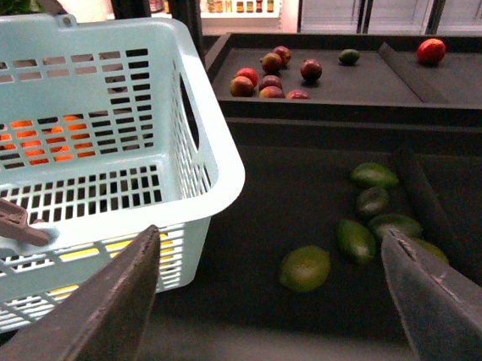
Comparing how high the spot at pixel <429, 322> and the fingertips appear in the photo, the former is lower.
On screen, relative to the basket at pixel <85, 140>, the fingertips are lower.
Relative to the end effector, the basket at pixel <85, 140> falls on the left.
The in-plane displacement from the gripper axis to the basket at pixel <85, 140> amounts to 22 cm to the left and 13 cm down.
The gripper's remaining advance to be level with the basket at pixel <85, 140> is 32 cm.
